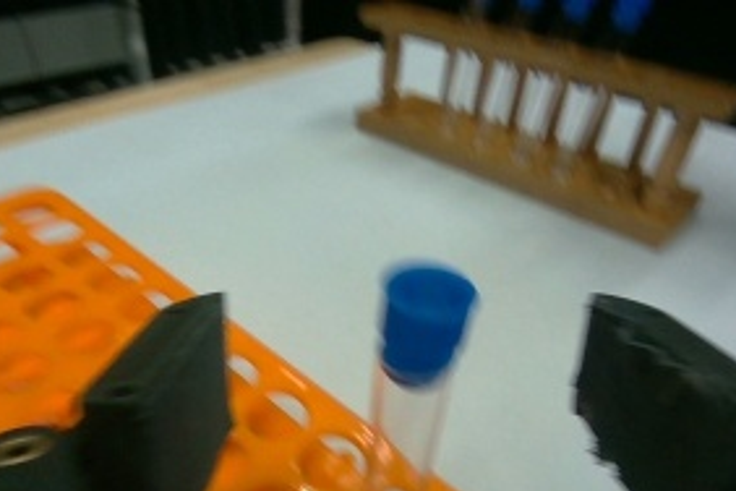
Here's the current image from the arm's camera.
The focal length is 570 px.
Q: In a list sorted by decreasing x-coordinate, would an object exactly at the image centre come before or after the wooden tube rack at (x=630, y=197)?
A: after
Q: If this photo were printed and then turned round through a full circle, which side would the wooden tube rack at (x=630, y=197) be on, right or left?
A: right
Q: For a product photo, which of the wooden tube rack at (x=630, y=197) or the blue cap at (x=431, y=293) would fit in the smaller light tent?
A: the blue cap
